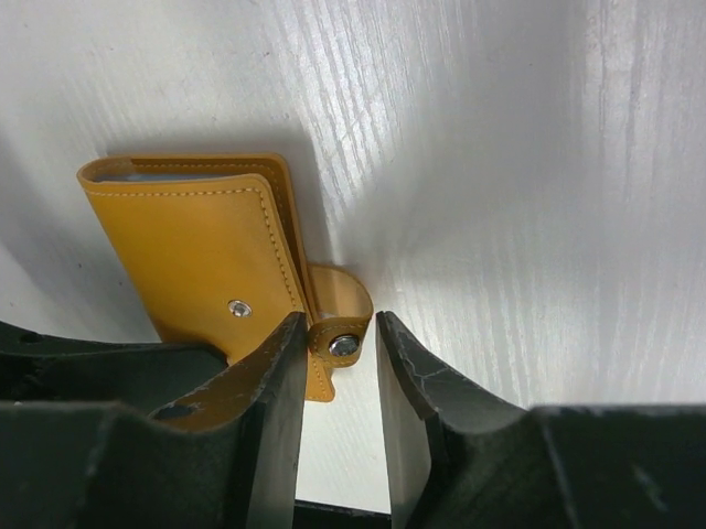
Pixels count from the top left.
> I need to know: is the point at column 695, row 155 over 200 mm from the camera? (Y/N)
N
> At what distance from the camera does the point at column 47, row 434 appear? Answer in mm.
roughly 32 mm
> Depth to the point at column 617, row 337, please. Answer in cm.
roughly 15.2 cm
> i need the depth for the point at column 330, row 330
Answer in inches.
roughly 6.3 in
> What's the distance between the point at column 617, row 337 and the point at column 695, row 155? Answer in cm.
roughly 6.1 cm
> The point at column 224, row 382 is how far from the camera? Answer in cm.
roughly 8.9 cm
